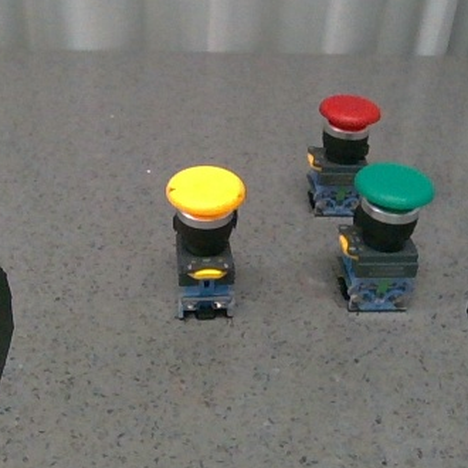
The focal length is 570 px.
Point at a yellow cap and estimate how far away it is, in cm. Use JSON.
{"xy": [204, 193], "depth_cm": 27.6}
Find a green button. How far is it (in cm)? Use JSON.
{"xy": [394, 186], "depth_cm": 28.0}
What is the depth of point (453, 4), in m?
0.664
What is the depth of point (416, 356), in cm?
28.1
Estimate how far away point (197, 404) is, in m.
0.256
